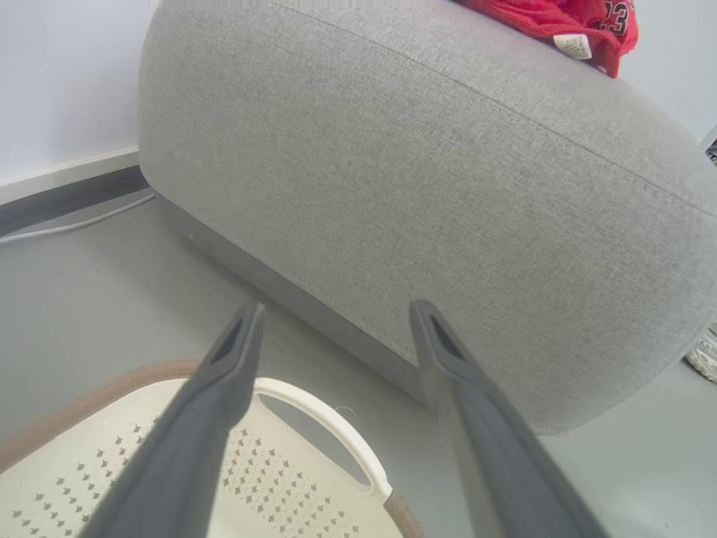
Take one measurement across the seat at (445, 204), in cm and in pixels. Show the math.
Actual size: about 52.2 cm
Opposite edges: (140, 62), (705, 325)
Size in the image = sqrt((705 - 140)^2 + (325 - 62)^2) = 623 px
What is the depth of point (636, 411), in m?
0.56
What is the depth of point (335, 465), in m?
0.23
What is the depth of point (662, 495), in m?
0.46
